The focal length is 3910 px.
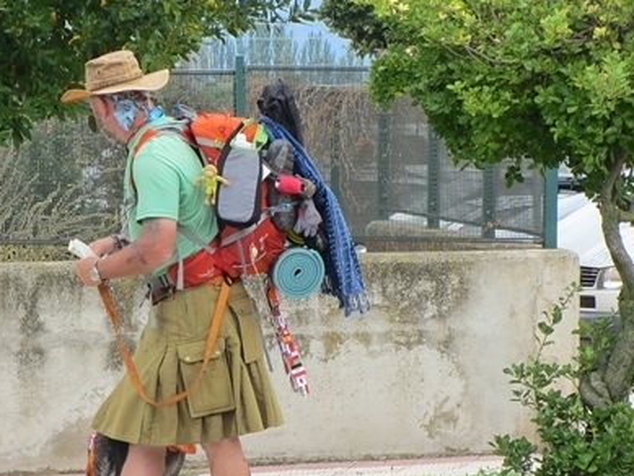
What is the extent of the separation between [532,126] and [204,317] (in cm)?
459

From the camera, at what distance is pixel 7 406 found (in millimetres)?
26807

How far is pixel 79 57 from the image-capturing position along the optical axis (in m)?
20.9

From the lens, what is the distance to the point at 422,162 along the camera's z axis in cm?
2840

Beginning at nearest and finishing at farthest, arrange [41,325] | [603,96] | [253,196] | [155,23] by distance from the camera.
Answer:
1. [253,196]
2. [603,96]
3. [155,23]
4. [41,325]

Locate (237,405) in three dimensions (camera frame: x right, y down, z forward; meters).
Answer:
(-0.28, 0.59, 13.70)

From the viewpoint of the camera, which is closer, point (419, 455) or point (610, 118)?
point (610, 118)

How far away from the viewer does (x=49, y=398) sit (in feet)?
88.2

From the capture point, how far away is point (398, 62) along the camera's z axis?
1834 cm

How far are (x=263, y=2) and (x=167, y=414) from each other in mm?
8648

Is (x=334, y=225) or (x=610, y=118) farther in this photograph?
(x=610, y=118)

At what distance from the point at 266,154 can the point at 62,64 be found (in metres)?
7.19

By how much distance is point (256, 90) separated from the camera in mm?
28262

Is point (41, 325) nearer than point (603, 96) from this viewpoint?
No

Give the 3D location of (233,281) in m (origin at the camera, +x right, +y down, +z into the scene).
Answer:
(-0.30, 0.15, 13.94)

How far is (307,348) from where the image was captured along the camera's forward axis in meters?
27.5

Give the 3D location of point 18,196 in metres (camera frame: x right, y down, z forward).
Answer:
(-2.09, -0.29, 27.39)

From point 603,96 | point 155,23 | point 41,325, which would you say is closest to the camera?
point 603,96

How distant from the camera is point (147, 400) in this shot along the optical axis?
13.7 m

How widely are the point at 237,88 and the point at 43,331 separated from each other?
256 cm

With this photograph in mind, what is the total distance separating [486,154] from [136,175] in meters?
4.86

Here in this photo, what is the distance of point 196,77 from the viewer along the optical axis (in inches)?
1101

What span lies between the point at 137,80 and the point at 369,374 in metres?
13.9
